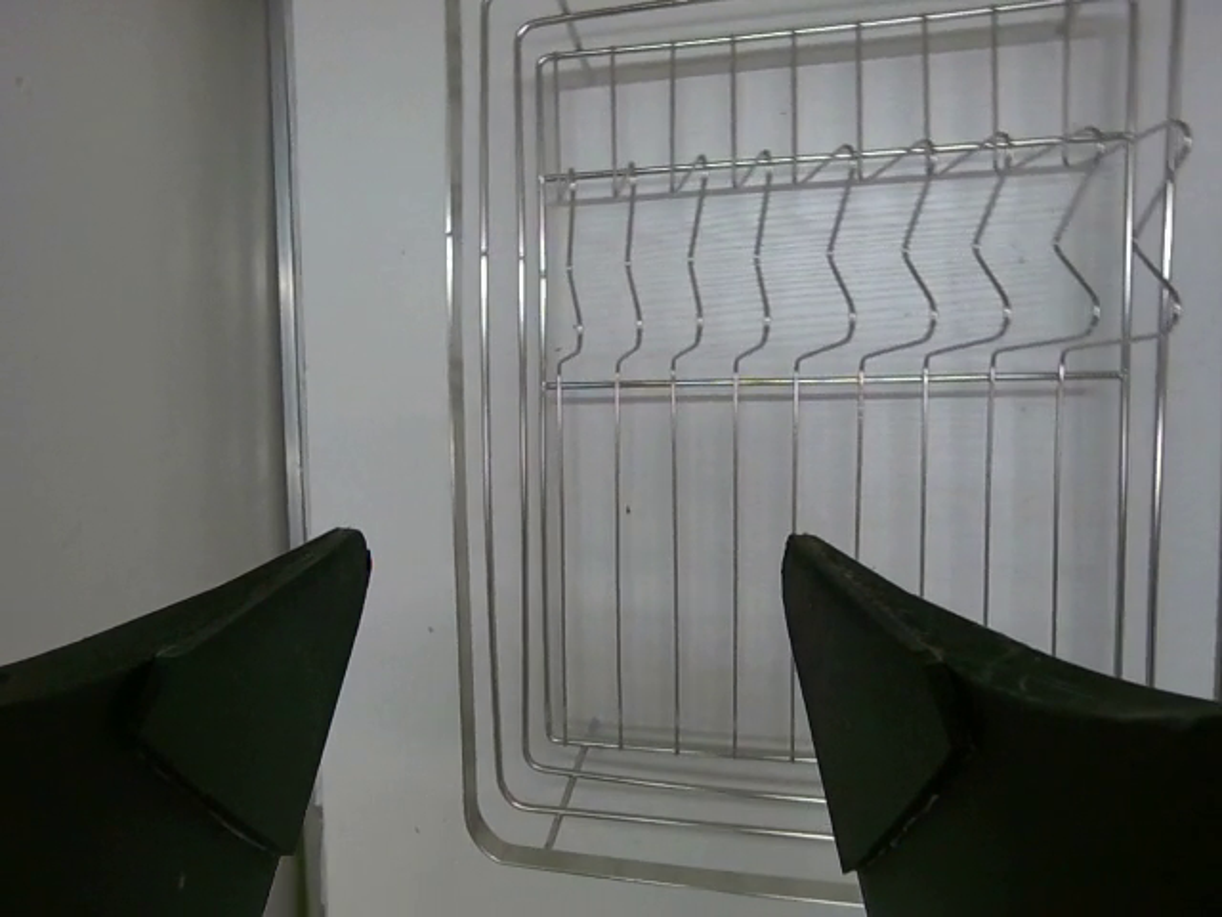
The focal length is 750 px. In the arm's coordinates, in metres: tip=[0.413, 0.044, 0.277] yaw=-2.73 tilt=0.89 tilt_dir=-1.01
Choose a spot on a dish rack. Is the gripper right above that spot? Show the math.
Dish rack: at (753, 316)
Where the gripper would land: (679, 492)
Error right in the image ≈ 0.039 m
Error up in the image ≈ 0.093 m
Image right, in the arm's axes = (cos(yaw), sin(yaw)) = (cos(-2.73), sin(-2.73)) = (-0.916, -0.400)
Image up, in the arm's axes = (-sin(yaw), cos(yaw)) = (0.400, -0.916)
Move = error right * image right + error up * image up = 0.039 * (-0.916, -0.400) + 0.093 * (0.400, -0.916) = (0.001, -0.101) m
New position = tip + move = (0.413, 0.044) + (0.001, -0.101) = (0.414, -0.057) m
Distance to move = sqrt(0.001^2 + (-0.101)^2) = 0.101 m
Lined up (within 0.02 m)? 0.101 >= 0.02, so no
